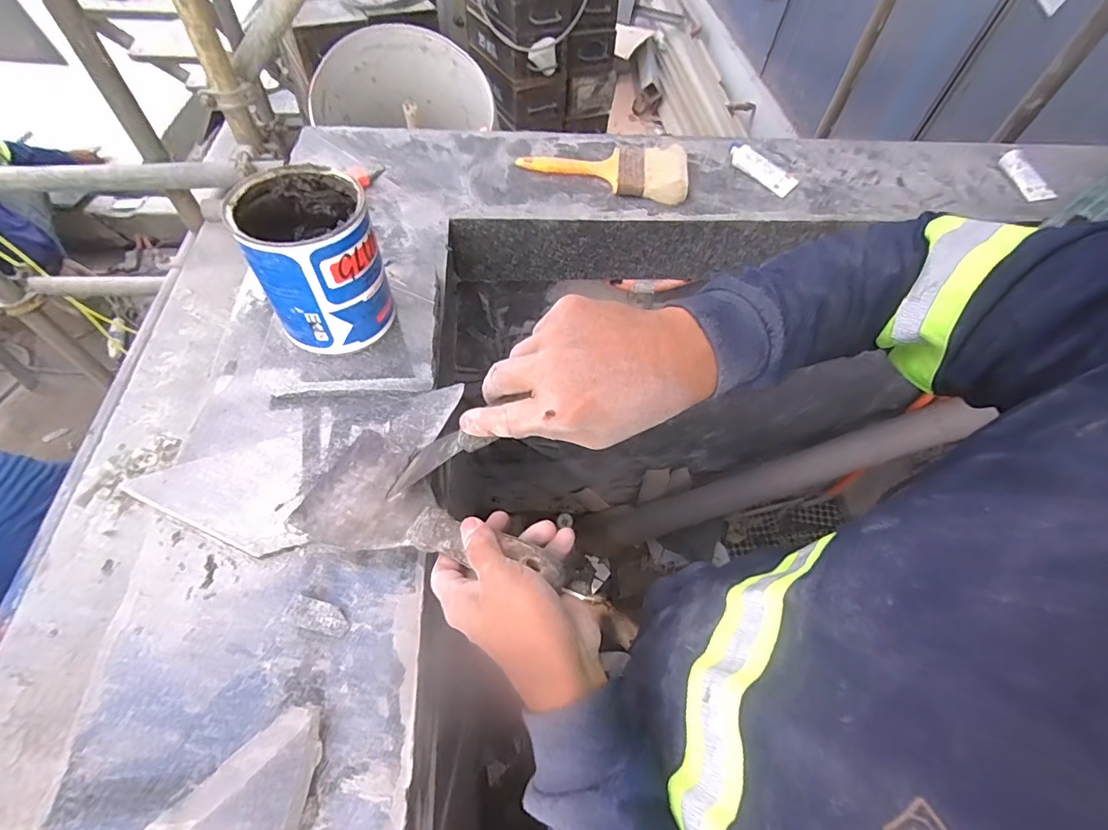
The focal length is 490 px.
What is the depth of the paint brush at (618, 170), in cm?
66.5
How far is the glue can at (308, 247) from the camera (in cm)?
41.8
